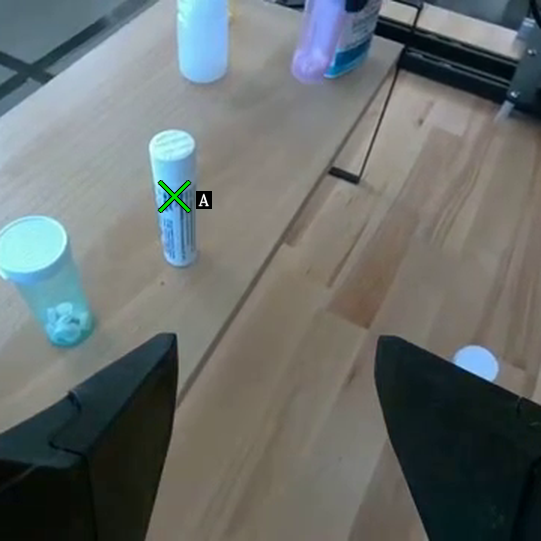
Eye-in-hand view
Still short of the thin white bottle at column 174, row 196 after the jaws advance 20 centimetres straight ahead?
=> no
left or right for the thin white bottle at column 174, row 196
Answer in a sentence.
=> Relative to the end effector, the thin white bottle at column 174, row 196 falls on the left.
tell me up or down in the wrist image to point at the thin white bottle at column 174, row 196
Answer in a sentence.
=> In the camera picture, the vertical way to aim at the thin white bottle at column 174, row 196 is up.
